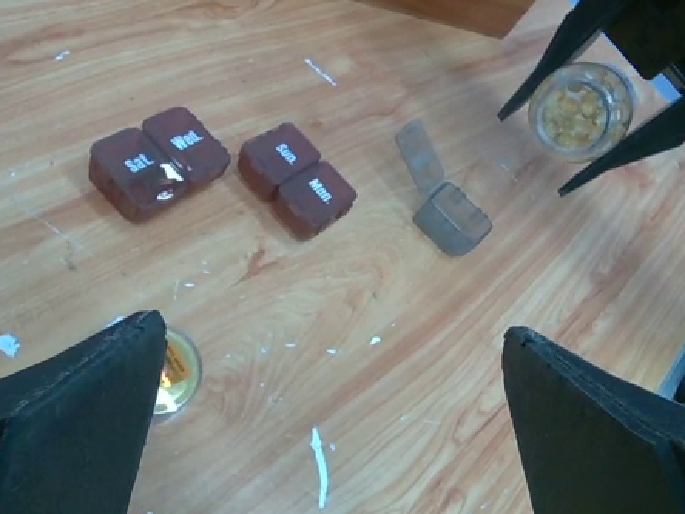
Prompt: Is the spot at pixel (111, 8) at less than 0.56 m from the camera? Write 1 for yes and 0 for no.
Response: 1

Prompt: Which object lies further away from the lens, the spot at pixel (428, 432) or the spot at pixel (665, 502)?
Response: The spot at pixel (428, 432).

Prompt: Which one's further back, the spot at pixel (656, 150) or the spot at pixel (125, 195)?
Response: The spot at pixel (656, 150).

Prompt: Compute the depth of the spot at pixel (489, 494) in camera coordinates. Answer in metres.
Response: 0.290 m.

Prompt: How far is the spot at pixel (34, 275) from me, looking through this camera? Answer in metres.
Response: 0.247 m.

